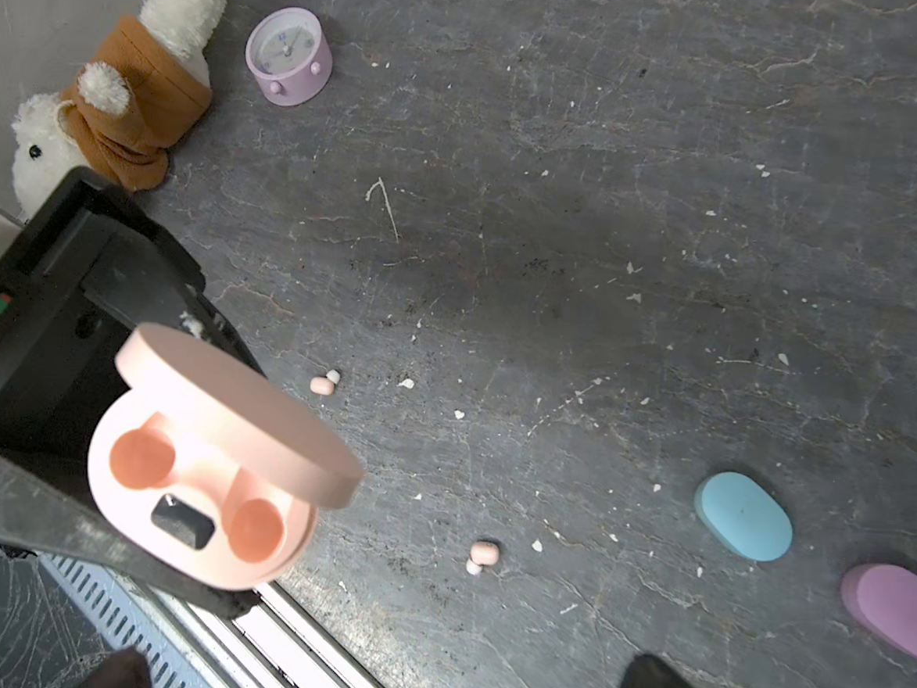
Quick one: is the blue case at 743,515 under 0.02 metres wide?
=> nope
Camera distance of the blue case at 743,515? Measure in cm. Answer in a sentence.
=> The blue case at 743,515 appears at a camera distance of 35.5 centimetres.
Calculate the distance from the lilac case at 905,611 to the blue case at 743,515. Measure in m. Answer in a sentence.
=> The vector from the lilac case at 905,611 to the blue case at 743,515 has a length of 0.097 metres.
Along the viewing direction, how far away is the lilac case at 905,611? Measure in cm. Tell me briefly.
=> The depth of the lilac case at 905,611 is 32.3 centimetres.
